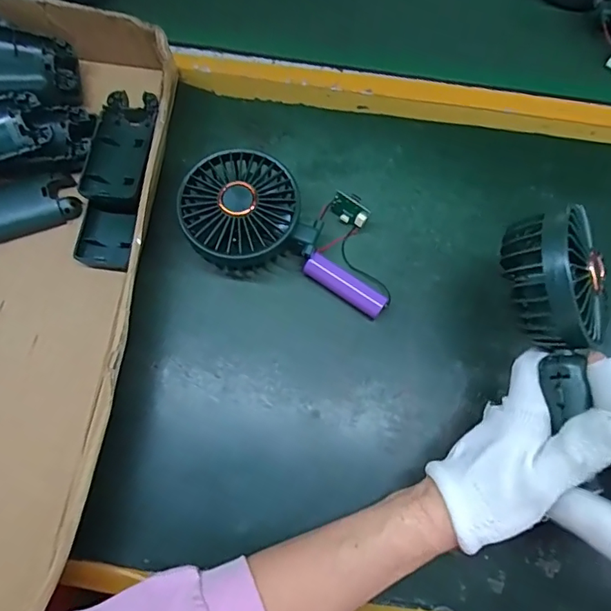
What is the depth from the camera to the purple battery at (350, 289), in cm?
37.1
